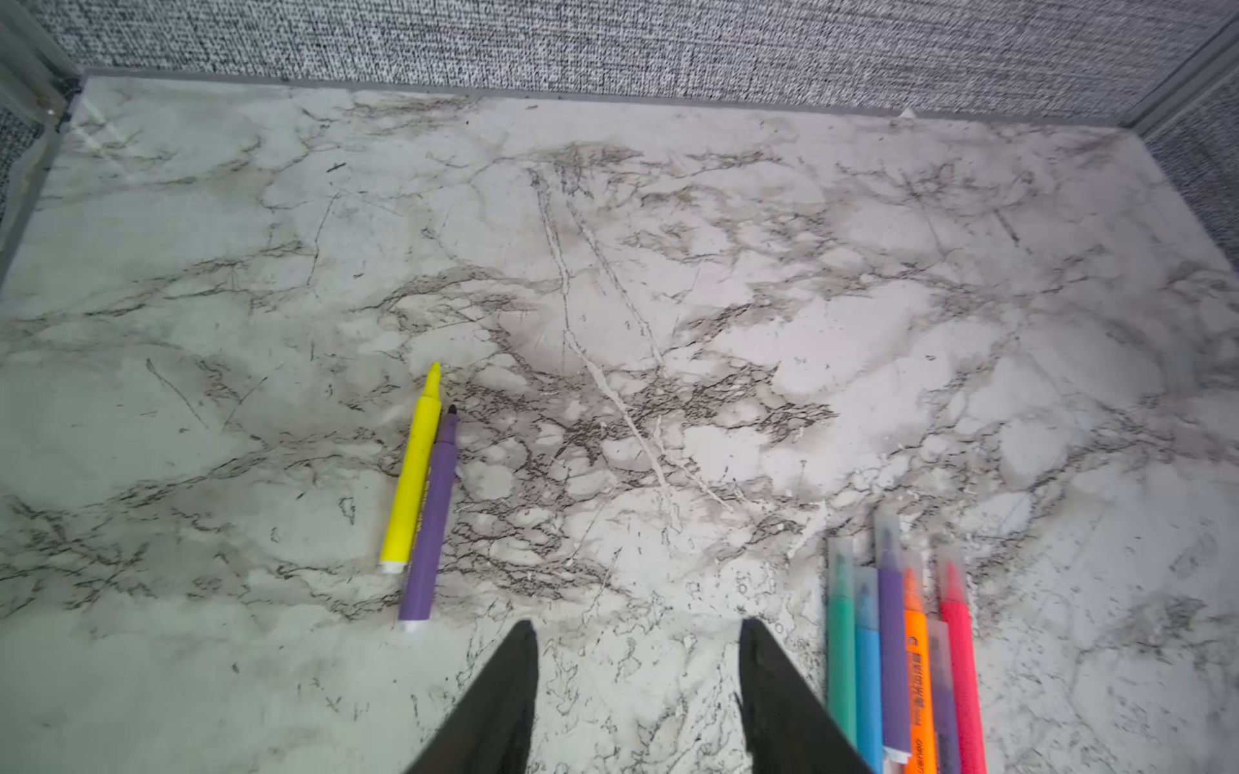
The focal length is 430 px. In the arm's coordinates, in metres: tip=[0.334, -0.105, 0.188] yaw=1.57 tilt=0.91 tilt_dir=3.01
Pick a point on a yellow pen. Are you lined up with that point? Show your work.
Yellow pen: pixel (413, 476)
Spot straight below the gripper: (585, 618)
Error right in the picture ≈ -0.104 m
Error up in the picture ≈ 0.072 m
Picture right, in the arm's axes = (cos(yaw), sin(yaw)) = (cos(1.57), sin(1.57)) = (0.001, 1.000)
Picture up, in the arm's axes = (-sin(yaw), cos(yaw)) = (-1.000, 0.001)
Move = error right × picture right + error up × picture up = -0.104 × (0.001, 1.000) + 0.072 × (-1.000, 0.001) = (-0.072, -0.104) m
New position = tip + move = (0.334, -0.105) + (-0.072, -0.104) = (0.262, -0.209) m
Length of the move = √((-0.072)² + (-0.104)²) = 0.126 m
Lined up (within 0.02 m)? 0.126 ≥ 0.02, so no
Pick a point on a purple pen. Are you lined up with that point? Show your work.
Purple pen: pixel (432, 522)
Spot straight below the gripper: (585, 618)
Error right in the picture ≈ -0.090 m
Error up in the picture ≈ 0.047 m
Picture right, in the arm's axes = (cos(yaw), sin(yaw)) = (cos(1.57), sin(1.57)) = (0.001, 1.000)
Picture up, in the arm's axes = (-sin(yaw), cos(yaw)) = (-1.000, 0.001)
Move = error right × picture right + error up × picture up = -0.090 × (0.001, 1.000) + 0.047 × (-1.000, 0.001) = (-0.047, -0.090) m
New position = tip + move = (0.334, -0.105) + (-0.047, -0.090) = (0.287, -0.195) m
Length of the move = √((-0.047)² + (-0.090)²) = 0.102 m
Lined up (within 0.02 m)? 0.102 ≥ 0.02, so no
